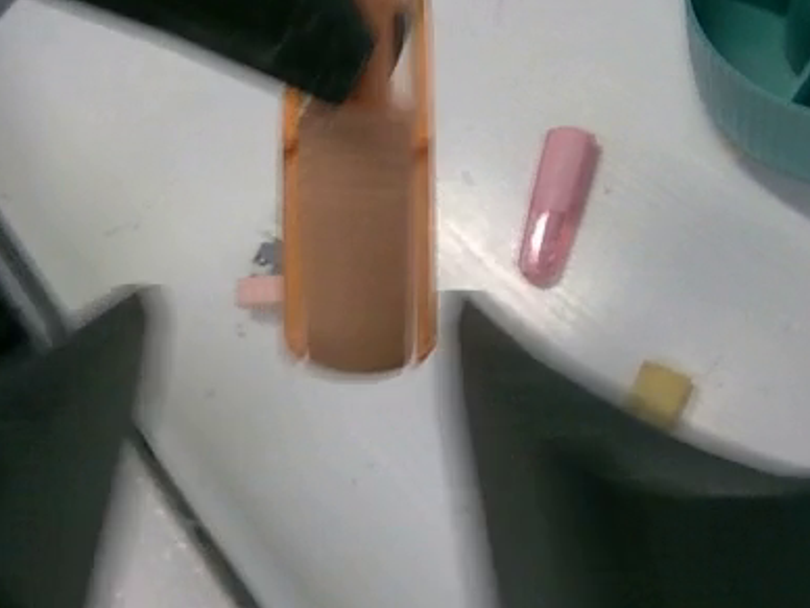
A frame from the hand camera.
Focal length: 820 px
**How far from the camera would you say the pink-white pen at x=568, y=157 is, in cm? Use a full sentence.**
The pink-white pen at x=568, y=157 is at a depth of 43.6 cm.

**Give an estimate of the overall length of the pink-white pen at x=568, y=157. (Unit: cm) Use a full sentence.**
Physically, the pink-white pen at x=568, y=157 is about 8.7 cm in length.

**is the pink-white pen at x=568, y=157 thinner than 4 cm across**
Yes

